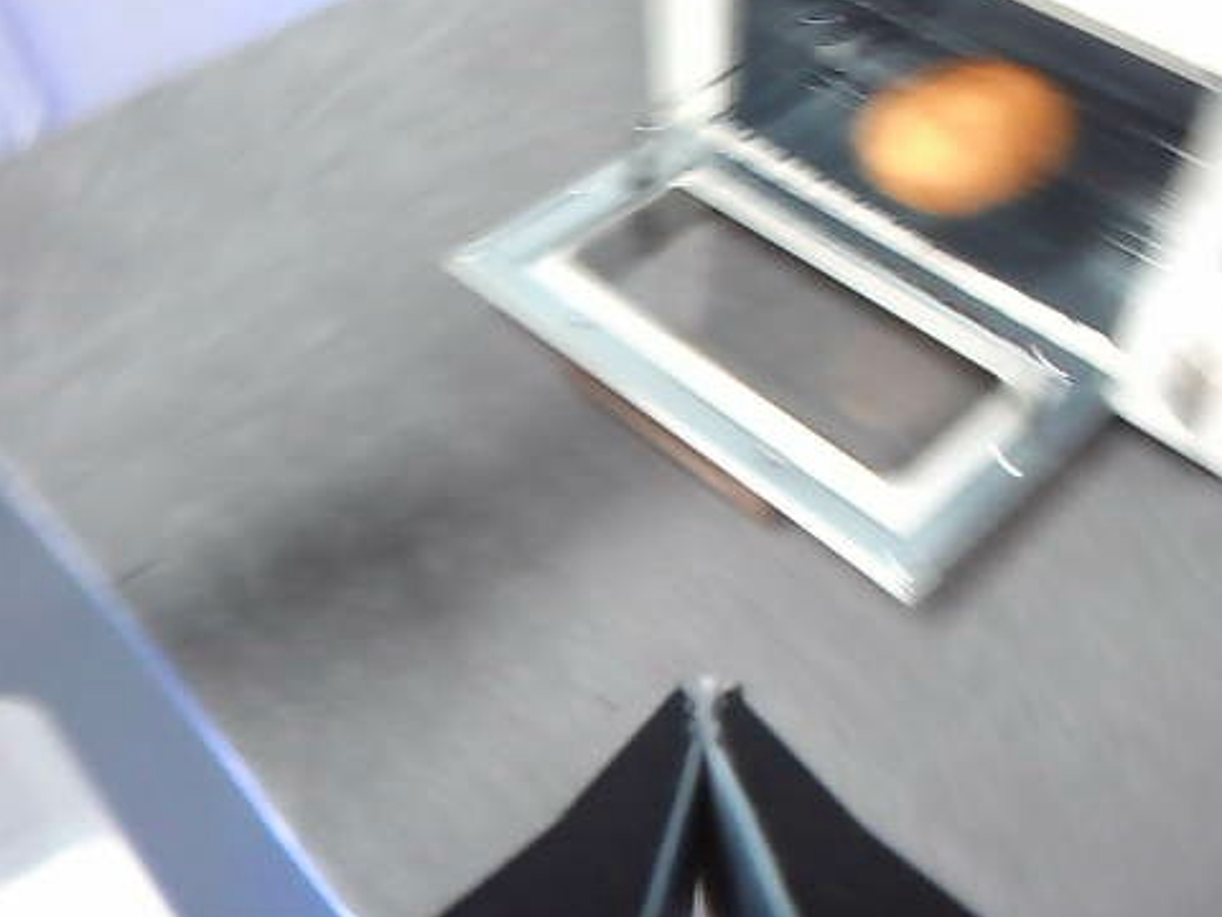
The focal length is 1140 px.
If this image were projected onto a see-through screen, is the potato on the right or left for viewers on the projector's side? right
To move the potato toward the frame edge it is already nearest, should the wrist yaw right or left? left
